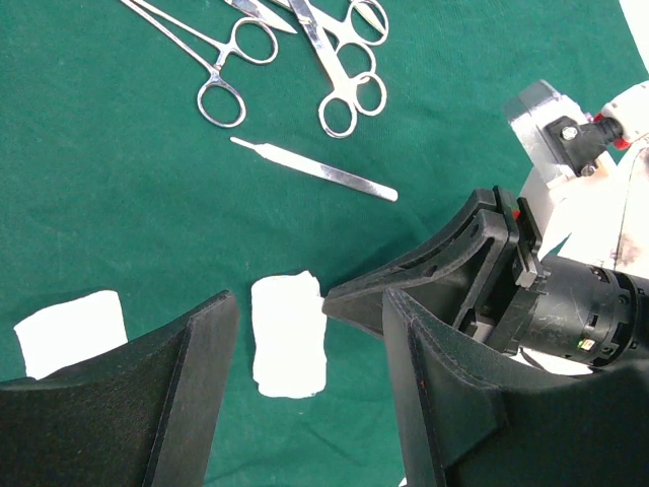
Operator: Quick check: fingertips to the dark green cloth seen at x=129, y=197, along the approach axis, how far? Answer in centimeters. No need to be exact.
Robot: I'd say 8 centimeters.
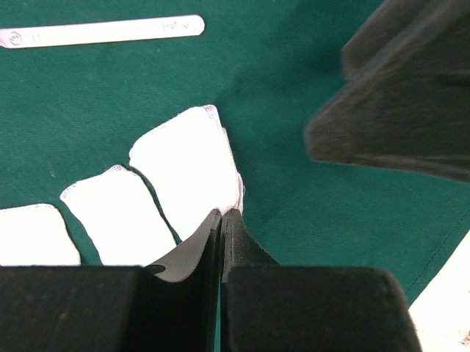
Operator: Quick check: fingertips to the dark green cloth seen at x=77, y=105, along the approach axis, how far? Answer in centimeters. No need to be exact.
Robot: I'd say 5 centimeters.
